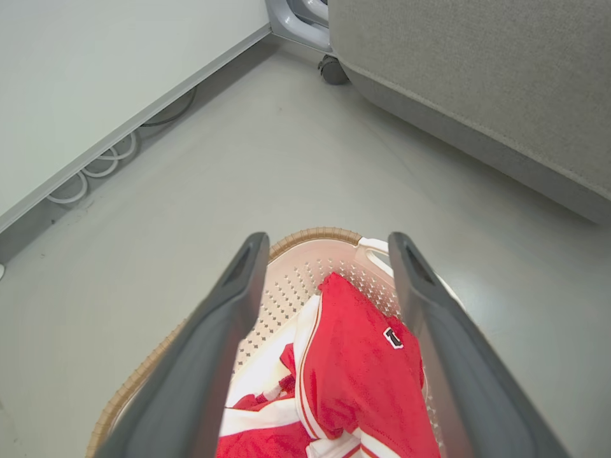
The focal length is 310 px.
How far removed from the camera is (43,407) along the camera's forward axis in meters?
0.416

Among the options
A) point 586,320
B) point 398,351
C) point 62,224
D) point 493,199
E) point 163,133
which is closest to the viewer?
point 398,351

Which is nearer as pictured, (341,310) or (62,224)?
(341,310)

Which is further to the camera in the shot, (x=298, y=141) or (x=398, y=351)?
(x=298, y=141)

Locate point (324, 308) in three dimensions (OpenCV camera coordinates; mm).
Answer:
(19, 82, 327)

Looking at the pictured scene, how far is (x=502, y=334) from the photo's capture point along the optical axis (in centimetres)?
36.4

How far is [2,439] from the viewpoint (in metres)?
0.404

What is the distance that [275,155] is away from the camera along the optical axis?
1.830ft

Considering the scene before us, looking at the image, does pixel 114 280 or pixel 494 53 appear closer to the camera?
pixel 494 53

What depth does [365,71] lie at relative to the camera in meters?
0.447

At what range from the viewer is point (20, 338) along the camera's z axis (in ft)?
1.527

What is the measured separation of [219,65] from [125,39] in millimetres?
172

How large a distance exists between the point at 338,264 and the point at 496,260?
0.241 meters

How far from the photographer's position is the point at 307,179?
20.65 inches

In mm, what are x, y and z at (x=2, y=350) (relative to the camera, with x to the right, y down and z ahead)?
(-424, 171, 462)

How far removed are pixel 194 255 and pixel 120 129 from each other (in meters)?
0.248

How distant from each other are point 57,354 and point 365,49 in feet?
1.943

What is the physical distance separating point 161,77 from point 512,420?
623 millimetres

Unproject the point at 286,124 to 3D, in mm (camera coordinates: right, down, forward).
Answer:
(-37, -197, 590)

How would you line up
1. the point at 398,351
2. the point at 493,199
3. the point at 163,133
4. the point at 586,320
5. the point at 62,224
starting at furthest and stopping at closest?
the point at 163,133 → the point at 62,224 → the point at 493,199 → the point at 586,320 → the point at 398,351

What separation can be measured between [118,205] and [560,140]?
642 millimetres

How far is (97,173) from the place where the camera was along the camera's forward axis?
58.3cm

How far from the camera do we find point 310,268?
13.12 inches
